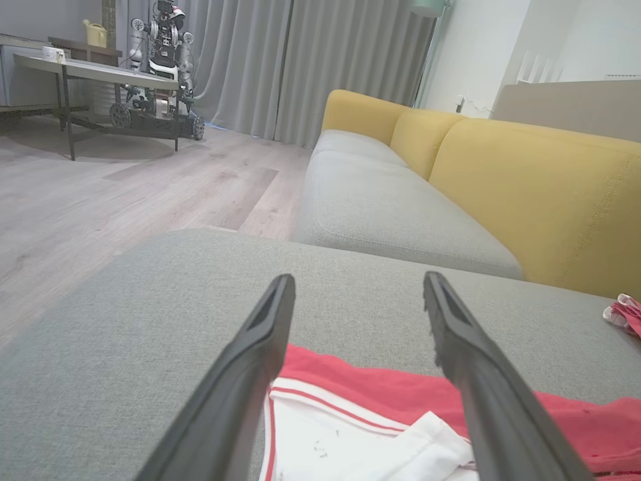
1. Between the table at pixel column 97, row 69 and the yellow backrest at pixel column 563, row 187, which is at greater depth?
table
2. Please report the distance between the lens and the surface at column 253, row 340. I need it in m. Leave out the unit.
0.08
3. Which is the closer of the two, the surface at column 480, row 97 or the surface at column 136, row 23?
surface at column 480, row 97
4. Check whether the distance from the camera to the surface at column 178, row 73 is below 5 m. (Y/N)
Y
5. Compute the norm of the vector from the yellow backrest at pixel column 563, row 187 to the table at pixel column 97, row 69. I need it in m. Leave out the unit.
2.17
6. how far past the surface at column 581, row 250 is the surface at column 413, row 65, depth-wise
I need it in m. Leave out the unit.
2.66
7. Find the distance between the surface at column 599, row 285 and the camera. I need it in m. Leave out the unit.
0.70
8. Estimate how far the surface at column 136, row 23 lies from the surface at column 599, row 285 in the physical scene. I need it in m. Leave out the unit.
3.22
